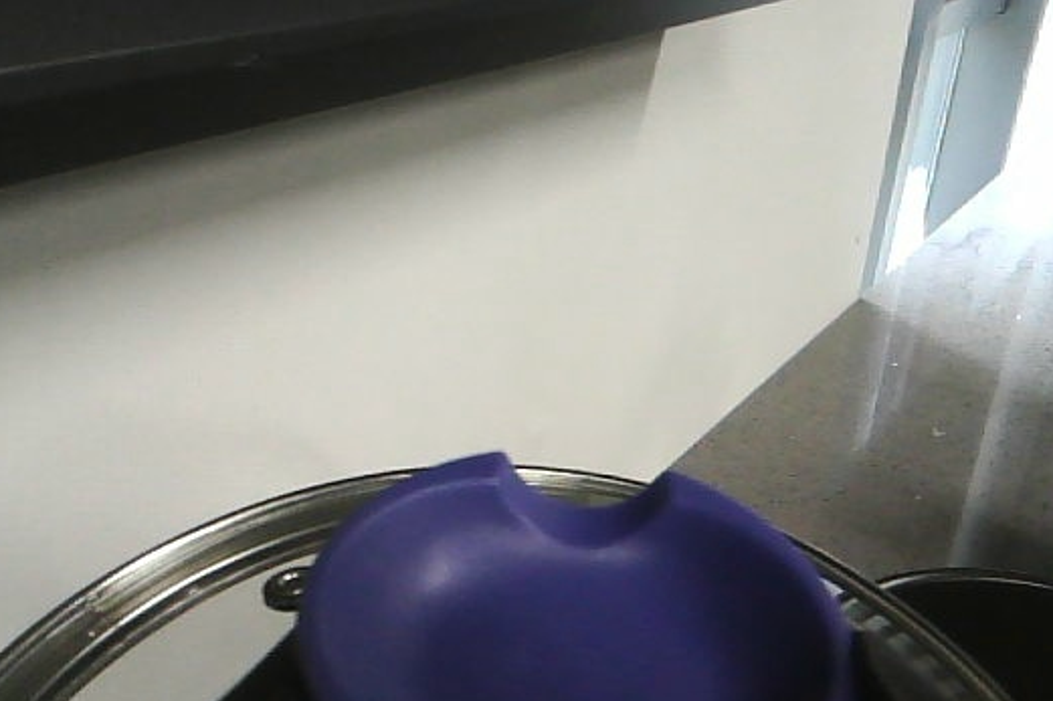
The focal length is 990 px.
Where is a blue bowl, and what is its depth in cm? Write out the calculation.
Pixel: (597, 691)
Endpoints: (300, 639), (851, 697)
Span in pixels = √((851 − 300)² + (697 − 639)²) = 554 px
True span ≈ 5.6 cm
Distance = focal length × true span / span in pixels = 990 × 5.6 / 554 = 10.0 cm
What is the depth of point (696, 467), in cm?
65.9
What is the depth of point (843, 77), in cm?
70.2
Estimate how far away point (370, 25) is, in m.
0.244
